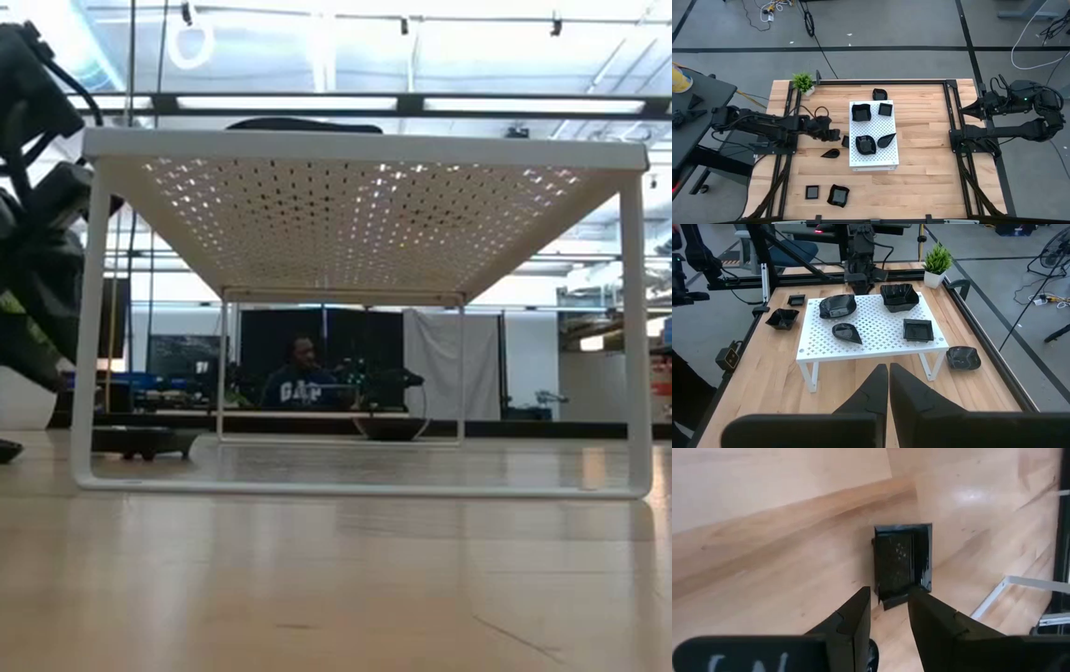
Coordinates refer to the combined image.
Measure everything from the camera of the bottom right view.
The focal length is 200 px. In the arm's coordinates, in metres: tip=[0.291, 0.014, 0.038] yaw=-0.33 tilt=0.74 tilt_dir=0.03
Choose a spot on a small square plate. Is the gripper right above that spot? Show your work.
Small square plate: at (902, 563)
Spot straight below the gripper: (846, 583)
Gap right in the picture ≈ 0.047 m
Gap up in the picture ≈ 0.012 m
Picture right, in the arm's axes = (cos(yaw), sin(yaw)) = (cos(-0.33), sin(-0.33)) = (0.946, -0.324)
Picture up, in the arm's axes = (-sin(yaw), cos(yaw)) = (0.324, 0.946)
Move = gap right × picture right + gap up × picture up = 0.047 × (0.946, -0.324) + 0.012 × (0.324, 0.946) = (0.048, -0.004) m
Goal = tip + move = (0.291, 0.014) + (0.048, -0.004) = (0.339, 0.010) m
Length of the move = √(0.048² + (-0.004)²) = 0.048 m
Lined up (within 0.02 m)? 0.048 ≥ 0.02, so no
